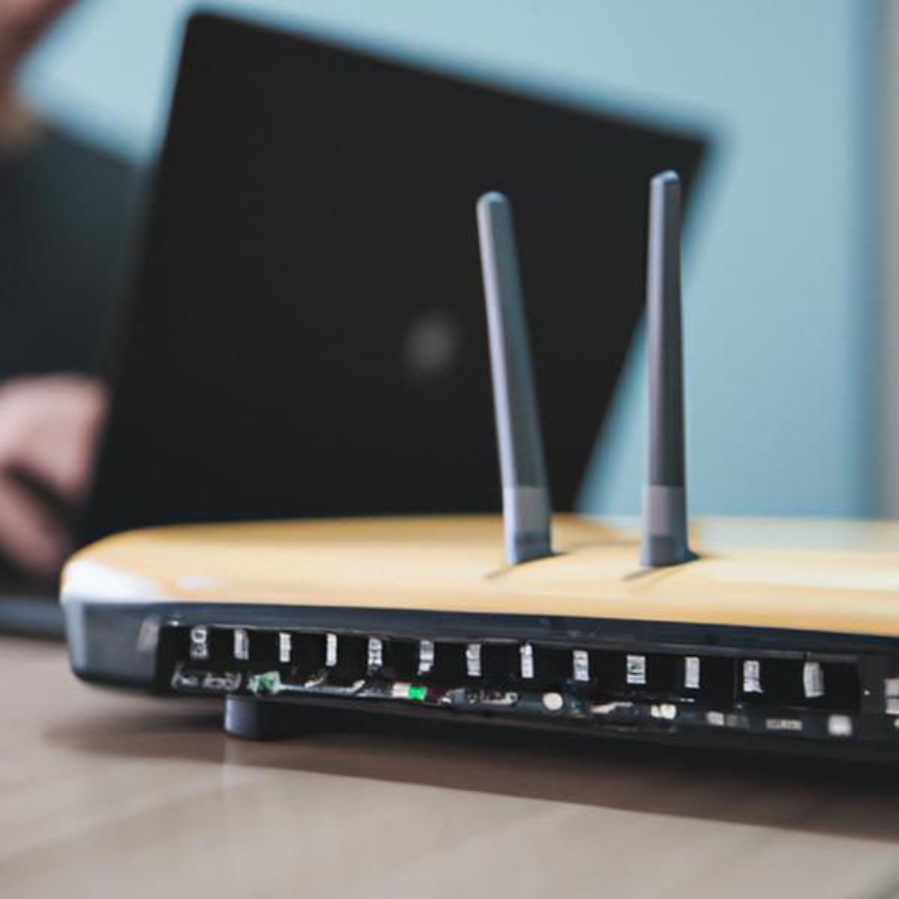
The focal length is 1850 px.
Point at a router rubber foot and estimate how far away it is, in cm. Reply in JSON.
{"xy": [261, 719], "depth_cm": 53.3}
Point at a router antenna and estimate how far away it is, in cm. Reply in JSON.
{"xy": [664, 384], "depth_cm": 47.7}
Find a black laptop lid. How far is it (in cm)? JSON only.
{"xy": [360, 285], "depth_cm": 80.0}
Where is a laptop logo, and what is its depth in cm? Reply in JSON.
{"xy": [432, 348], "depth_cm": 82.7}
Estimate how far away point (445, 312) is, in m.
0.82
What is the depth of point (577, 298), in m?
0.85
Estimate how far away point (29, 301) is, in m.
0.98
